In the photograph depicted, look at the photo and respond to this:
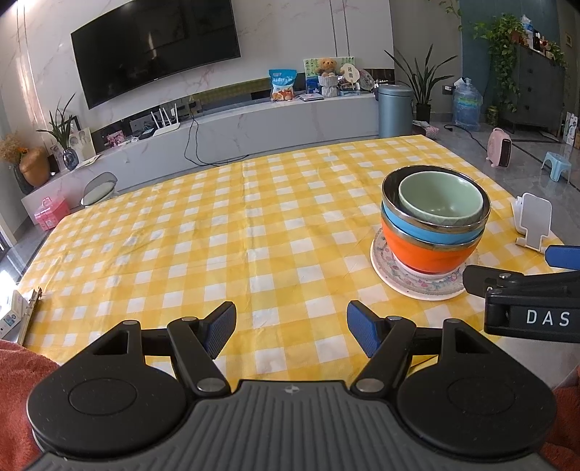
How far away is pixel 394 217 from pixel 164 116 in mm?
1997

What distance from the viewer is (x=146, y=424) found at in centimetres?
4.1

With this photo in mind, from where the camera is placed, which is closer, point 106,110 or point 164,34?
point 164,34

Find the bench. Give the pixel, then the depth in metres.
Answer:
[181, 236], 0.466 metres

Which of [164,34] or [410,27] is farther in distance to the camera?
[410,27]

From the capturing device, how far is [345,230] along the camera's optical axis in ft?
1.360

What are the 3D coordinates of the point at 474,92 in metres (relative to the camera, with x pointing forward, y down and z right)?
(1.683, -1.297, 1.605)

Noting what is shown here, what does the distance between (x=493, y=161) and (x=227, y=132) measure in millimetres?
1790

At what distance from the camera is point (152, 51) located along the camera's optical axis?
134.9cm

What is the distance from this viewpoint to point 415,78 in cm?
169.4

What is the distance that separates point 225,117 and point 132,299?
5.135 ft

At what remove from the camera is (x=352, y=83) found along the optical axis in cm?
170.7

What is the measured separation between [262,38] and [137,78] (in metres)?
0.932

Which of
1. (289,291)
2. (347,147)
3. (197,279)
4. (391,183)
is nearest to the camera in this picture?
(391,183)

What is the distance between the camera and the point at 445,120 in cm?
203.5

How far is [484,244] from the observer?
34.7 cm

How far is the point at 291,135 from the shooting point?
1.775 meters

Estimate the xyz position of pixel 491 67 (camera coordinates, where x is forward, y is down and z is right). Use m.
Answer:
(1.660, -1.697, 1.963)
